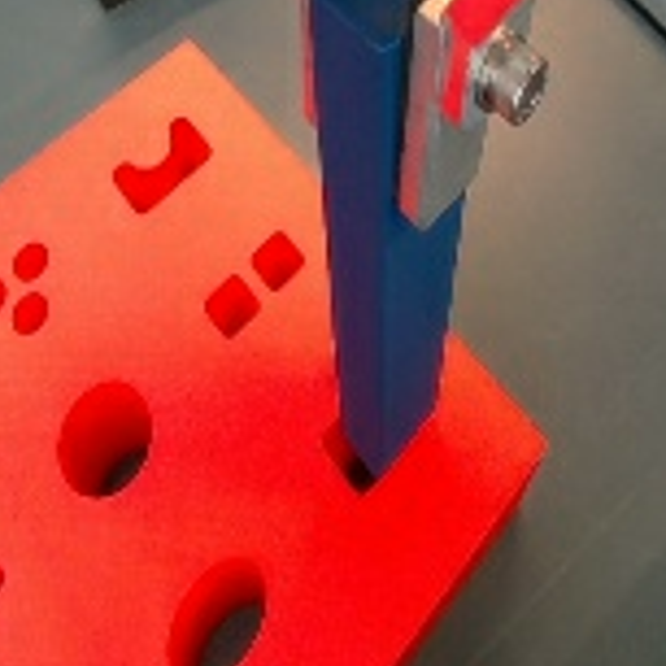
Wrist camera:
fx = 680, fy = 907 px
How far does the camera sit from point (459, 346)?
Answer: 0.275 m.
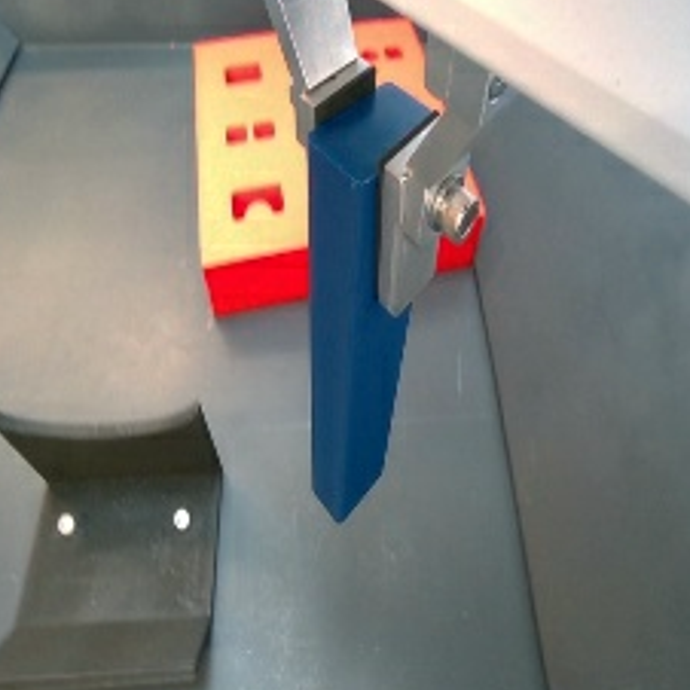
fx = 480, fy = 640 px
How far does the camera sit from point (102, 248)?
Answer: 0.430 m.
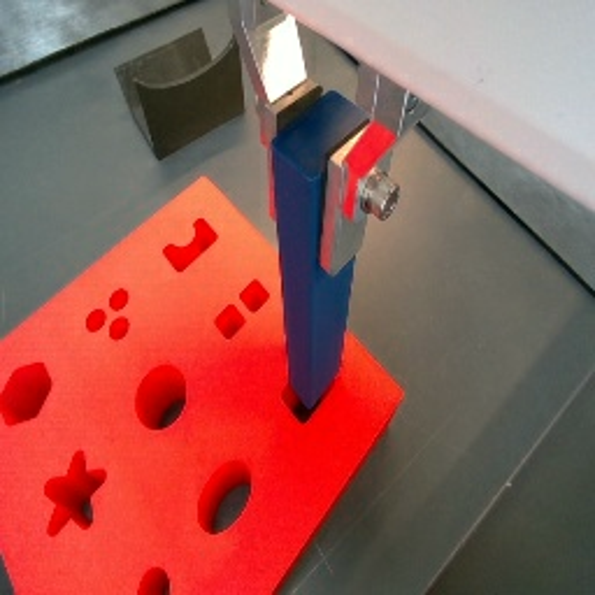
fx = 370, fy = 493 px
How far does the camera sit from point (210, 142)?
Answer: 0.435 m.
